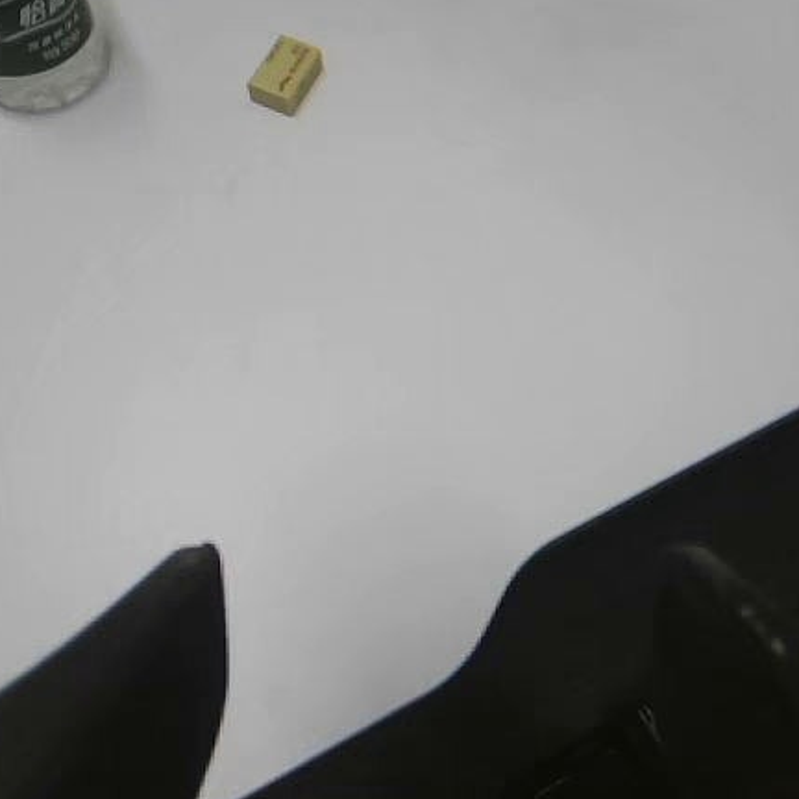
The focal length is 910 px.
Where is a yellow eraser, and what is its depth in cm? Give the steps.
Pixel: (291, 67)
Opposite edges: (266, 106), (306, 44)
Size in pixels = sqrt((306 - 266)**2 + (106 - 44)**2) = 74 px
True size ~ 3.4 cm
Depth = focal length * true size / size in pixels = 910 * 3.4 / 74 = 41.8 cm
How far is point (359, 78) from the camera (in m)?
0.417
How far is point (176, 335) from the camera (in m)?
0.359
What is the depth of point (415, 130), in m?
0.405
